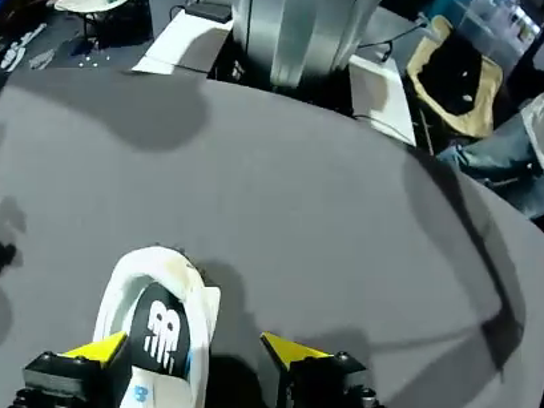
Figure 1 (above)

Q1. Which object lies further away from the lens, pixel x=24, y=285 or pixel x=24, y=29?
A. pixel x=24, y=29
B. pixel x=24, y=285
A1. A. pixel x=24, y=29

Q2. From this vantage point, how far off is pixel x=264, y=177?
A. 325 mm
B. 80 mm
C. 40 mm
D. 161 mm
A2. A. 325 mm

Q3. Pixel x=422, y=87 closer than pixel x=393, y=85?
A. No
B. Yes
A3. A. No

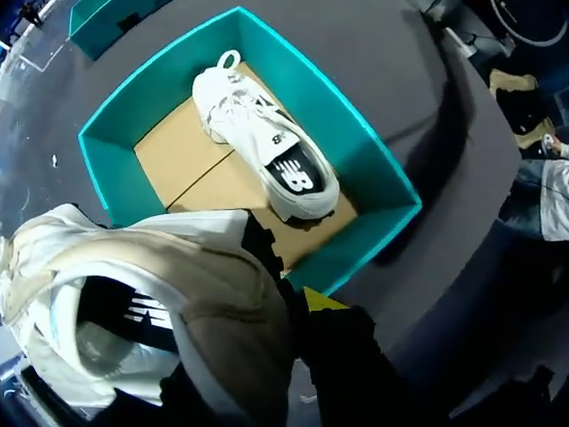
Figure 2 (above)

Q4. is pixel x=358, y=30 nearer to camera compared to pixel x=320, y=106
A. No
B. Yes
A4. A. No

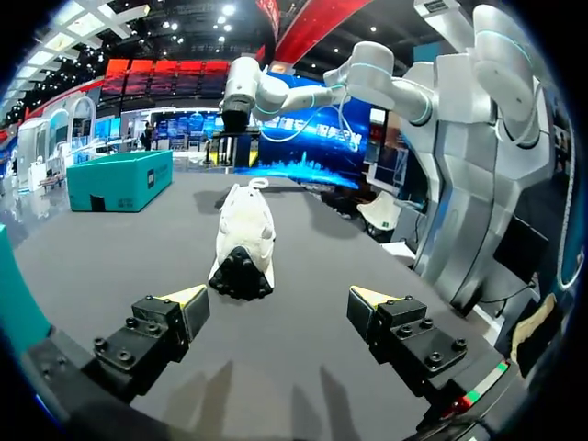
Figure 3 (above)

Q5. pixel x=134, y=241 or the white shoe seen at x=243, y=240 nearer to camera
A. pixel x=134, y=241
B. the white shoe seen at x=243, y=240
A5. B. the white shoe seen at x=243, y=240

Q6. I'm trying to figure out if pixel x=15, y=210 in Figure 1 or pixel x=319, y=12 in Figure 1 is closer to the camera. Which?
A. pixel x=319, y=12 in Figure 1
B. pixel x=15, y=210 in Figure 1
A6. B. pixel x=15, y=210 in Figure 1

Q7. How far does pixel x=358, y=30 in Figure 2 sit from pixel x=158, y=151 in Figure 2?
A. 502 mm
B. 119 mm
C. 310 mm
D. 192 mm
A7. A. 502 mm

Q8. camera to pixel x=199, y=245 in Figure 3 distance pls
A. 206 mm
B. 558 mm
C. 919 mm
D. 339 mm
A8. D. 339 mm

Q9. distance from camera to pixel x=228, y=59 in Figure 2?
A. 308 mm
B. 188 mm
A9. A. 308 mm

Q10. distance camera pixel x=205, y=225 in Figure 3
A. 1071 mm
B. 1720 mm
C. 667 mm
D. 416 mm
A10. D. 416 mm

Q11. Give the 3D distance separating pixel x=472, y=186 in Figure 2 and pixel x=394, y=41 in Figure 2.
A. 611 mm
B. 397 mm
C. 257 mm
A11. B. 397 mm

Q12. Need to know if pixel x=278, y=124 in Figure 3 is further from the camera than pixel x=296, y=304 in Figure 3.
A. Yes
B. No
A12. A. Yes

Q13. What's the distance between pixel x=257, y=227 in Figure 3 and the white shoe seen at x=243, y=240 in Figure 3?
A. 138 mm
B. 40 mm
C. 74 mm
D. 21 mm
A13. D. 21 mm

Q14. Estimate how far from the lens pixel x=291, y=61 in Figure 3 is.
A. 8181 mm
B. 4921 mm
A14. B. 4921 mm

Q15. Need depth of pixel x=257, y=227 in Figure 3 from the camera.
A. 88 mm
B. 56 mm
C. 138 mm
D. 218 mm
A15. D. 218 mm

